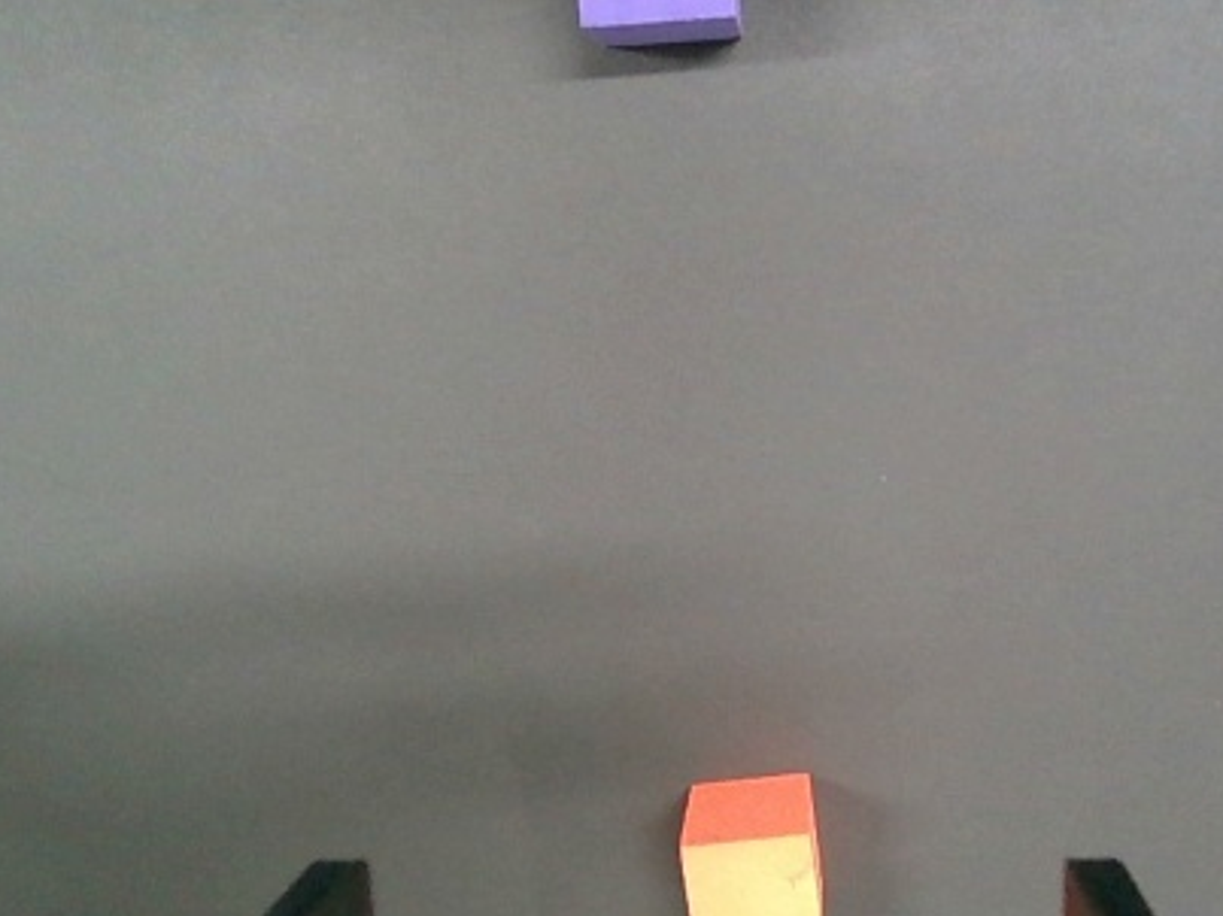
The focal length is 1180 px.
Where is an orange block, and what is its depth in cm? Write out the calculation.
Position in the image: (754, 884)
Opposite edges: (683, 876), (819, 862)
Span in the image = √((819 - 683)² + (876 - 862)²) = 137 px
Actual span ≈ 6.2 cm
Distance = focal length · actual span / span in the image = 1180 · 6.2 / 137 = 53.4 cm
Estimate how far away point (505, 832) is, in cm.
59.4
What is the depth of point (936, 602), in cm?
56.2
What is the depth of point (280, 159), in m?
0.523
